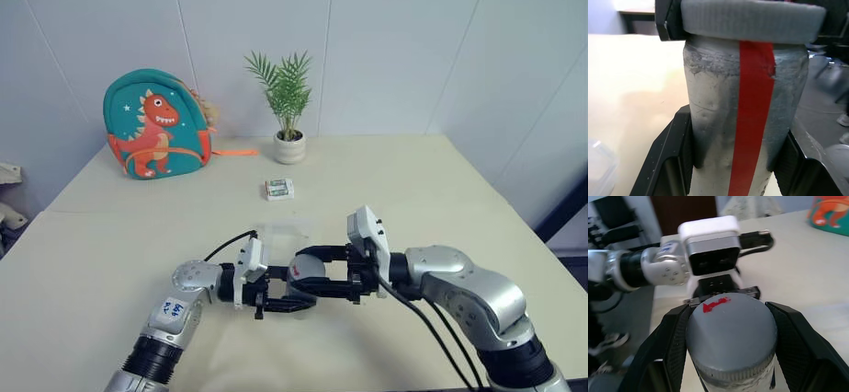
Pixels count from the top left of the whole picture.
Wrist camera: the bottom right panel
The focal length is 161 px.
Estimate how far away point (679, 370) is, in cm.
7.5
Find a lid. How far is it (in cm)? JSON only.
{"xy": [731, 331], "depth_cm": 7.9}
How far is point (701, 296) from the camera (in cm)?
15.4
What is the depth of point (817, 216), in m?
0.499
